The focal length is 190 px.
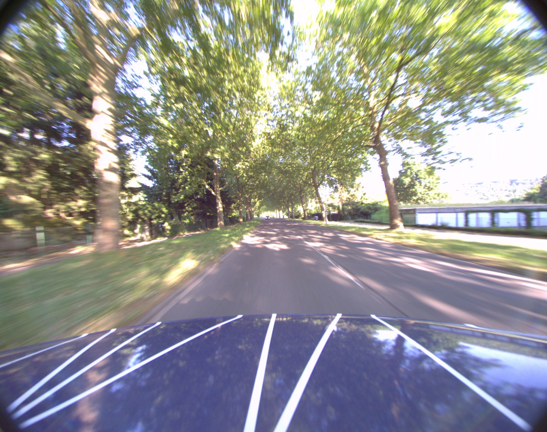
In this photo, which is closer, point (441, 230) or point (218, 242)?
point (218, 242)

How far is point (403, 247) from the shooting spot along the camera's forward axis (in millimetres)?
8236

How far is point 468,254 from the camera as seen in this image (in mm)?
6287

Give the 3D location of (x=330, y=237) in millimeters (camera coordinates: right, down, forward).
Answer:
(3733, 1279, 12745)

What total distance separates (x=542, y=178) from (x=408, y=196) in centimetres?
4645

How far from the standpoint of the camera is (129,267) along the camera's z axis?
563cm

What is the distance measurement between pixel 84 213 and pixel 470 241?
24169mm

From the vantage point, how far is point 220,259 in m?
7.27

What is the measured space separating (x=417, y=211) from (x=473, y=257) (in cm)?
2364

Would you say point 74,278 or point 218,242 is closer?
point 74,278

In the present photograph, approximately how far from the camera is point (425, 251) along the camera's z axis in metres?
7.21

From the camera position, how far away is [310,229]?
1942cm

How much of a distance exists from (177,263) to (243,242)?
6130 mm

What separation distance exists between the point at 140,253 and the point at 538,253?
14.0 m

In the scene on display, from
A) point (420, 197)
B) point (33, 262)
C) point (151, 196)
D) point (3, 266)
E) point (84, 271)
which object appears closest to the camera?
point (84, 271)

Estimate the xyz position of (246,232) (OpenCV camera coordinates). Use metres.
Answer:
(-2.52, 1.26, 17.21)

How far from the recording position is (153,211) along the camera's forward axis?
55.9 ft

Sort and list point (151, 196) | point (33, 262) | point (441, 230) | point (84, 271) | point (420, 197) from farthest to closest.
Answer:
point (420, 197), point (151, 196), point (441, 230), point (33, 262), point (84, 271)

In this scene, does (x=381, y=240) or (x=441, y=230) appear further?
(x=441, y=230)

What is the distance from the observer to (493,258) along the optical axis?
5777 millimetres

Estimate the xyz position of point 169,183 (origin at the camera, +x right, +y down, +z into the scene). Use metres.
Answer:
(-13.02, -4.31, 23.85)

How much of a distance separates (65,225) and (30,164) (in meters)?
4.16
